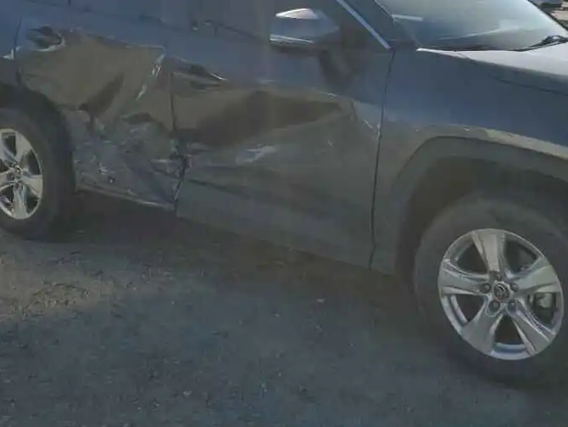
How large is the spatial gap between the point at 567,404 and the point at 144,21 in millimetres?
2776

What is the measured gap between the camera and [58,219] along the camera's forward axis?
207 inches

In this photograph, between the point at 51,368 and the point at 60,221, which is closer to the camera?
the point at 51,368

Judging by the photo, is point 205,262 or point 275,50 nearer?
point 275,50

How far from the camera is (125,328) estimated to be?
432 cm

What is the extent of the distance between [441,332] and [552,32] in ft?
5.45

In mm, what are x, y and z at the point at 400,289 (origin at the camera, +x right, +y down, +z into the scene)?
(614, 402, 4668)

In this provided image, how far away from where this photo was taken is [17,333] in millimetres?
4315

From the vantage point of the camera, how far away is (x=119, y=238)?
552 cm

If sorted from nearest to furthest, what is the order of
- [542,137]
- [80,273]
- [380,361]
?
1. [542,137]
2. [380,361]
3. [80,273]

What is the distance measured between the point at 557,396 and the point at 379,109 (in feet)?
4.56

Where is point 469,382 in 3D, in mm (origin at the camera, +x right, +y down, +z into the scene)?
(774, 706, 3698)

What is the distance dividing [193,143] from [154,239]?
4.02 ft

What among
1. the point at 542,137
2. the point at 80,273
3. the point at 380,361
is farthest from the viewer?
the point at 80,273

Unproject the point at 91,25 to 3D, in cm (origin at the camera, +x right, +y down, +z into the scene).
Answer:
(-102, -100, 485)

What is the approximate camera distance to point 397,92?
12.1 feet

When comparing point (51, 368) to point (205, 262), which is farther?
point (205, 262)

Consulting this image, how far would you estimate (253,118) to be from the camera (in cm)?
416

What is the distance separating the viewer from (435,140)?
356cm

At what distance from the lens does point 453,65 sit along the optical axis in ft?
11.8

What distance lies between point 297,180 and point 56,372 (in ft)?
4.32

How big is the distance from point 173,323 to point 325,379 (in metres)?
0.91

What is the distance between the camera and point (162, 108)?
179 inches
